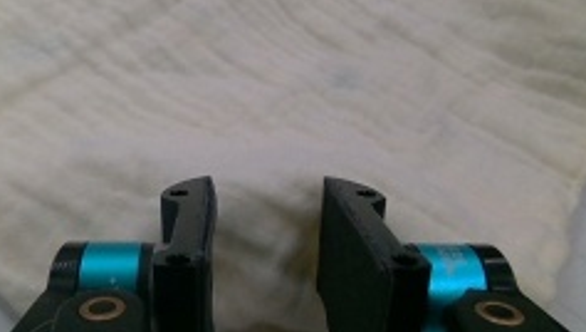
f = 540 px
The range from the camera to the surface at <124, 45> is 0.17 meters.
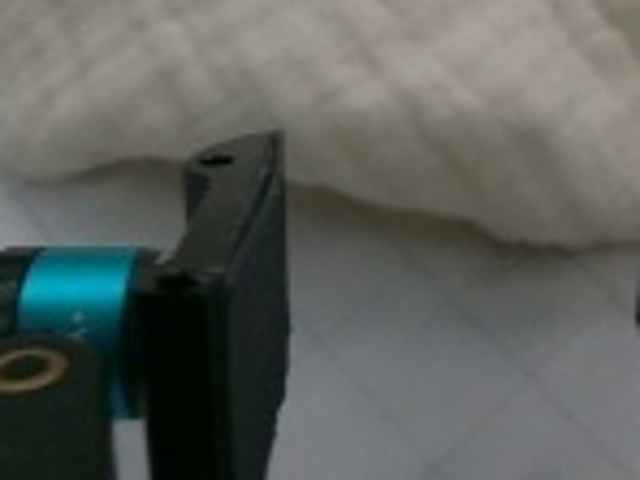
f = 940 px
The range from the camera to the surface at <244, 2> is 0.13 meters.
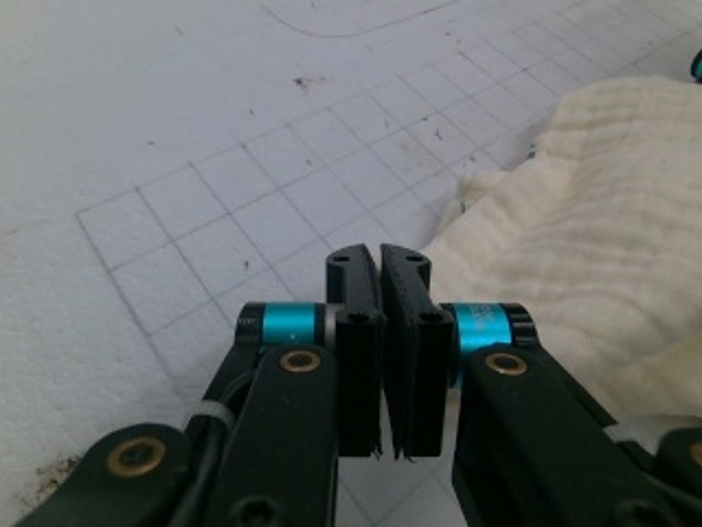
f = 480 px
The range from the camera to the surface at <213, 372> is 0.12 meters.
